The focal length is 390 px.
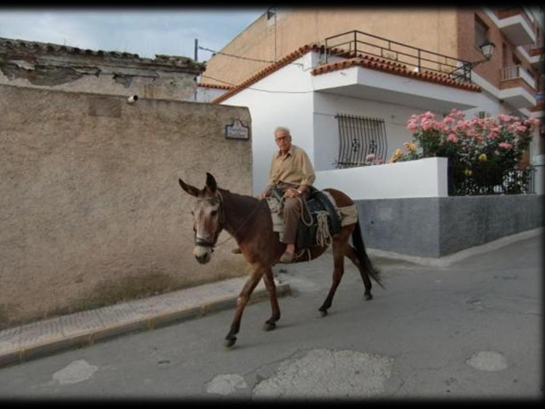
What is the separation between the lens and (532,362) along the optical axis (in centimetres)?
319

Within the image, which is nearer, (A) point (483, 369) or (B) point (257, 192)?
(A) point (483, 369)

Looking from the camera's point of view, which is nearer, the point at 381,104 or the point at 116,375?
the point at 116,375

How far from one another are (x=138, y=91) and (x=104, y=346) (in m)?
5.68

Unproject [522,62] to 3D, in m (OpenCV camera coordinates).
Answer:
(12.39, -7.01, 19.23)

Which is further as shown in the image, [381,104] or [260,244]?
[381,104]

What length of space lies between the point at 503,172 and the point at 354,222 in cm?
544

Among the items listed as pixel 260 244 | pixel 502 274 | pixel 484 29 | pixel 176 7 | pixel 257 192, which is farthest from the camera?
pixel 484 29

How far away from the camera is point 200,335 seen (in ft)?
14.5

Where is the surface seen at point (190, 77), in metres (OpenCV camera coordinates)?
(-1.86, -2.87, 8.72)

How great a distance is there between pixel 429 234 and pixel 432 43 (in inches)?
353

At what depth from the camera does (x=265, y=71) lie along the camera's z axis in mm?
10920

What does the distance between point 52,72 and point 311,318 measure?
22.3 ft

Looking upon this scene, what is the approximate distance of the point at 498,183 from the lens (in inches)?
345

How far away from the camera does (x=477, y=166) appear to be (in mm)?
8199

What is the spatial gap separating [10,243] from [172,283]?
87.3 inches

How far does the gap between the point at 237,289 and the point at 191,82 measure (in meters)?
5.19

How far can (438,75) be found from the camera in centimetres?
1099

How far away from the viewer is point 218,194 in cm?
389

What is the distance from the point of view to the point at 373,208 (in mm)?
8201

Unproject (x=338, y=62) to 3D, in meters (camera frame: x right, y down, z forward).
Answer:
(1.58, -3.39, 9.24)

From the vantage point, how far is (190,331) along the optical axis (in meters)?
4.58

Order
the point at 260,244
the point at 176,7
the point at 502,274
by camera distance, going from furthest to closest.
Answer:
1. the point at 502,274
2. the point at 260,244
3. the point at 176,7
